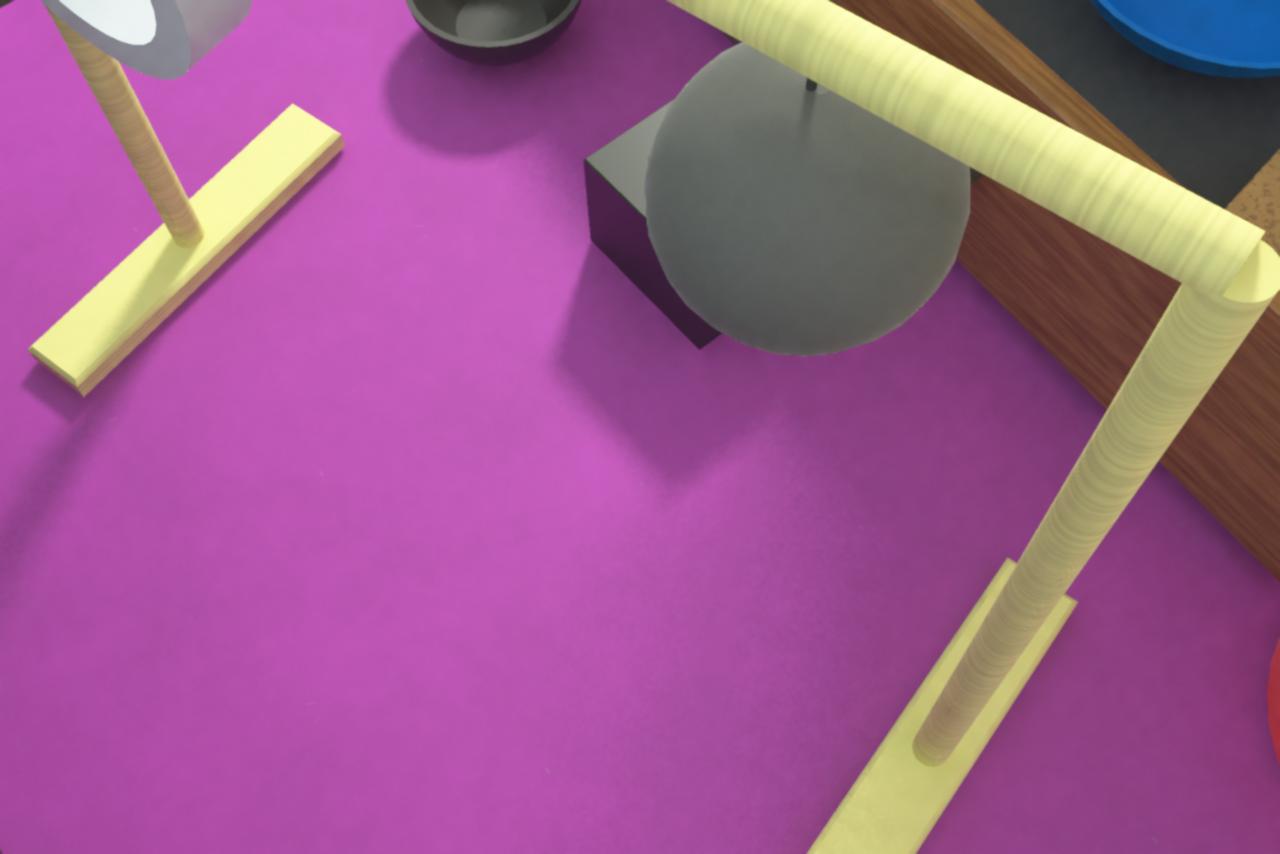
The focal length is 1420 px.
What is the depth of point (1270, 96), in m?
0.625
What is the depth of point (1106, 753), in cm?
51.2
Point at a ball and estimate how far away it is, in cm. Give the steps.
Location: (797, 209)
Endpoints: (653, 143), (930, 295)
Size in pixels = √((930 - 653)² + (295 - 143)²) = 316 px
Actual size ≈ 6.3 cm
Depth = focal length · actual size / size in pixels = 1420 · 6.3 / 316 = 28.3 cm
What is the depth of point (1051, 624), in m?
0.522
